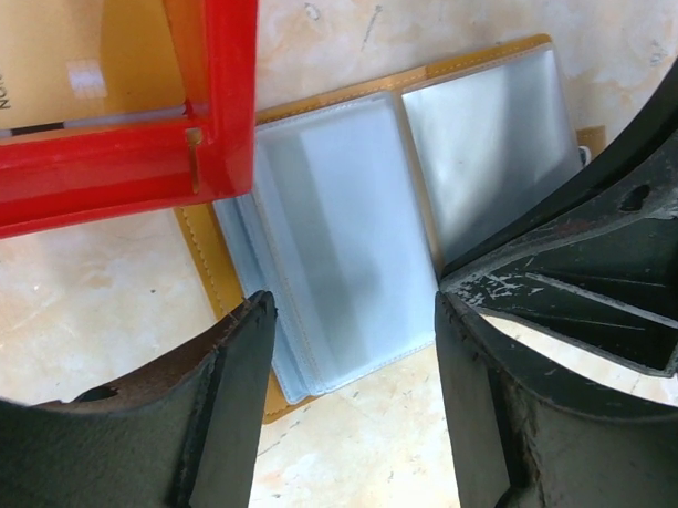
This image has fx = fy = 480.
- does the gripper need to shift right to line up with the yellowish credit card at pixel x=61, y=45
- No.
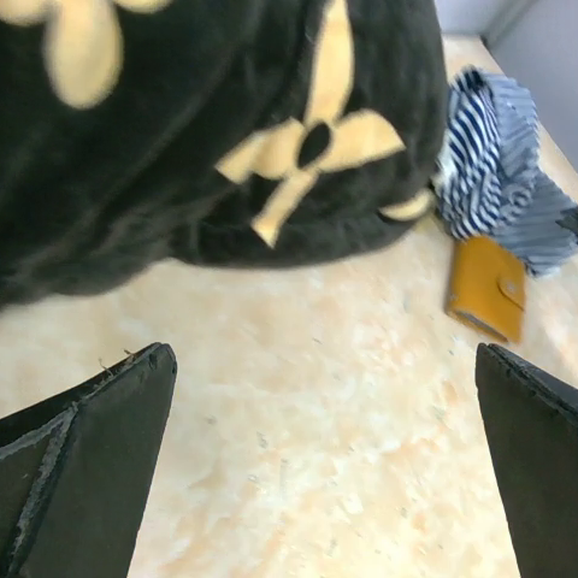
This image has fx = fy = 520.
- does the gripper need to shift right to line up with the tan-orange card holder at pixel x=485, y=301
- Yes.
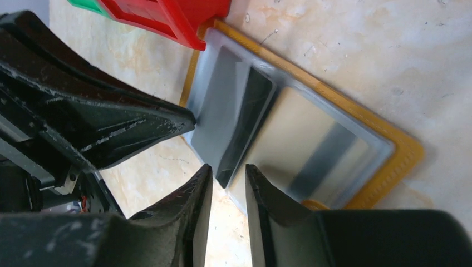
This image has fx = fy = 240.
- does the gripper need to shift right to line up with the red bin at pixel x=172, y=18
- No.
